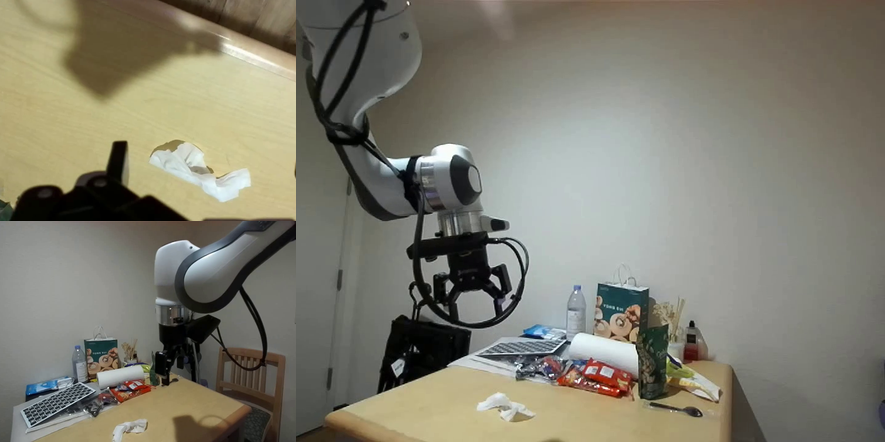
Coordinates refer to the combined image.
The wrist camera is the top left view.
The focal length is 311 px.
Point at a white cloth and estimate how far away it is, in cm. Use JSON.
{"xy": [202, 179], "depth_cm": 45.4}
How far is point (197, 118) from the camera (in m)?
0.45
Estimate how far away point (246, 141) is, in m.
0.46
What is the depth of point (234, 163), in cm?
47.5
